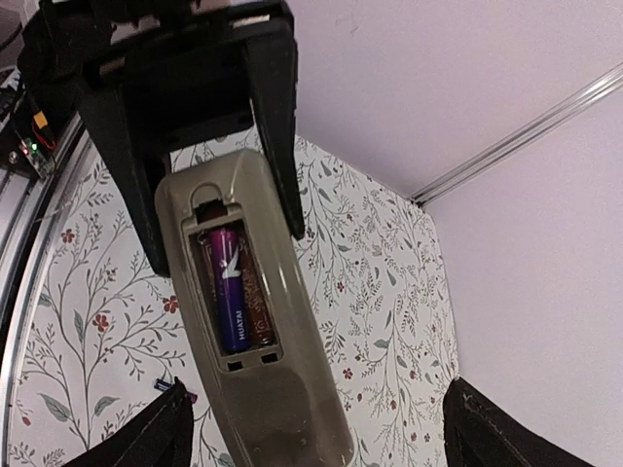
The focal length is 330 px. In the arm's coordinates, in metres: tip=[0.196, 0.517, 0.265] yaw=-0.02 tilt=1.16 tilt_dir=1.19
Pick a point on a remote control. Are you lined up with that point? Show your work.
Remote control: at (255, 351)
Going straight down, the gripper lands at: (295, 403)
Offset right in the image: about -0.013 m
Offset up in the image: about 0.017 m
Image right, in the arm's axes = (cos(yaw), sin(yaw)) = (cos(-0.02), sin(-0.02)) = (1.000, -0.020)
Image up, in the arm's axes = (-sin(yaw), cos(yaw)) = (0.020, 1.000)
Move = offset right * image right + offset up * image up = -0.013 * (1.000, -0.020) + 0.017 * (0.020, 1.000) = (-0.013, 0.017) m
Target = tip + move = (0.196, 0.517) + (-0.013, 0.017) = (0.183, 0.534) m
Distance to move = sqrt((-0.013)^2 + 0.017^2) = 0.021 m
Lined up (within 0.02 m)? 0.021 >= 0.02, so no
